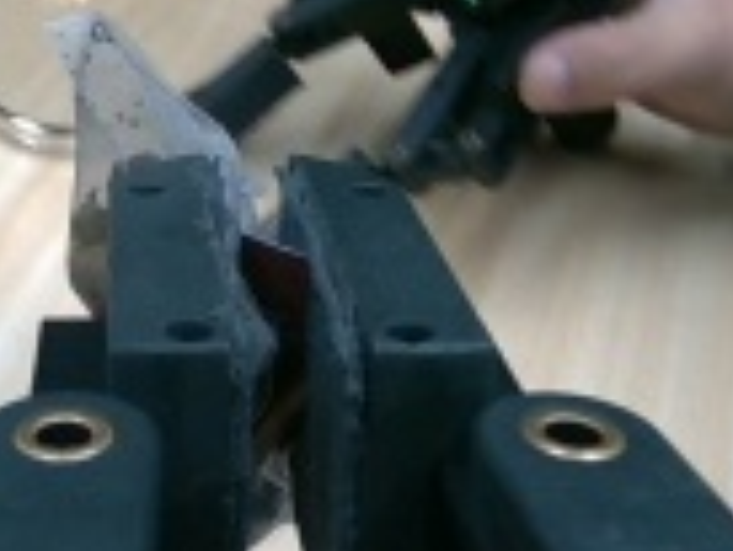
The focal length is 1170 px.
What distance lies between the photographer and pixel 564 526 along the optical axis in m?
0.070

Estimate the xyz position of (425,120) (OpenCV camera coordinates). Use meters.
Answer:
(0.016, -0.045, 0.346)

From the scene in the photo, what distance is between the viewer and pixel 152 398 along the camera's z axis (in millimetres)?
83

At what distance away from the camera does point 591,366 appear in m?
0.365

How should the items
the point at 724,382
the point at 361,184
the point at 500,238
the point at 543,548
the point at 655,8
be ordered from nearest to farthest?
the point at 543,548
the point at 361,184
the point at 655,8
the point at 724,382
the point at 500,238

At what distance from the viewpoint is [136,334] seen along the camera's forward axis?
0.085m

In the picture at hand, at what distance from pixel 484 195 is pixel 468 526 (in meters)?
0.341

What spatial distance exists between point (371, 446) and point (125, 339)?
0.020 meters

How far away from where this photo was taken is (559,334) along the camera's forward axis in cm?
37.3

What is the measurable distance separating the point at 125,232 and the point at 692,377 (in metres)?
0.296

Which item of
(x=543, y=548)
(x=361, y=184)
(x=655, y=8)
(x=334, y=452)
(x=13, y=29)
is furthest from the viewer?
(x=13, y=29)

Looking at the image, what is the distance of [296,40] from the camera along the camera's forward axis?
0.388 m

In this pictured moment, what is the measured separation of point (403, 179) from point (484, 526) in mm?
273

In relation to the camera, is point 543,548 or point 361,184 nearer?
point 543,548

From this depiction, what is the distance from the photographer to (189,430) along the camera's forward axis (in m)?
0.084

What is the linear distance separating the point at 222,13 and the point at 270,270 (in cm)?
38.1

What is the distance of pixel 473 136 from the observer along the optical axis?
341mm

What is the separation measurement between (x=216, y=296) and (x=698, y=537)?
3.9 centimetres

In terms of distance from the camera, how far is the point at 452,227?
400mm

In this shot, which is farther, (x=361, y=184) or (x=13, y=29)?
(x=13, y=29)

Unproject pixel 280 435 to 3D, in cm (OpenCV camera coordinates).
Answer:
(-0.8, 1.5, 10.7)

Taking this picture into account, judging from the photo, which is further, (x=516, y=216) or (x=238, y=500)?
(x=516, y=216)

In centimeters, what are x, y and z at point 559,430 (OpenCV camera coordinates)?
(1.3, 1.1, 8.2)
